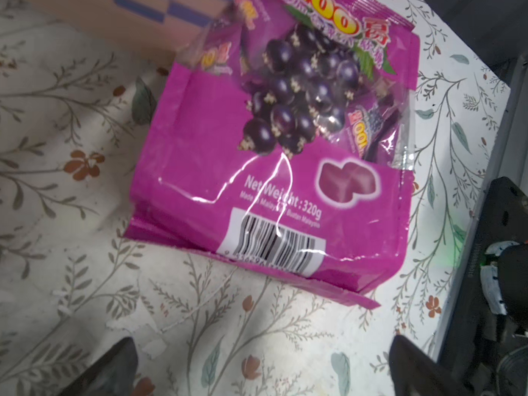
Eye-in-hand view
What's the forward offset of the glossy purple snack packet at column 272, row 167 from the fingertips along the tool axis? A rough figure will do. ~4 centimetres
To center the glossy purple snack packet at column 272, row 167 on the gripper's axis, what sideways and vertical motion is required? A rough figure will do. right: 1 centimetre / up: 5 centimetres
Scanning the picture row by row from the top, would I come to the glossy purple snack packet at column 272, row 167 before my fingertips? yes
